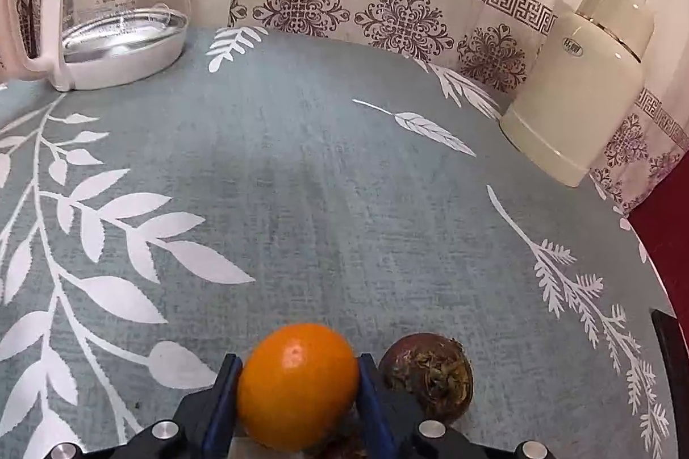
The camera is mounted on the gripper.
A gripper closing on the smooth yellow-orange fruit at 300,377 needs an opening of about 0.034 m.
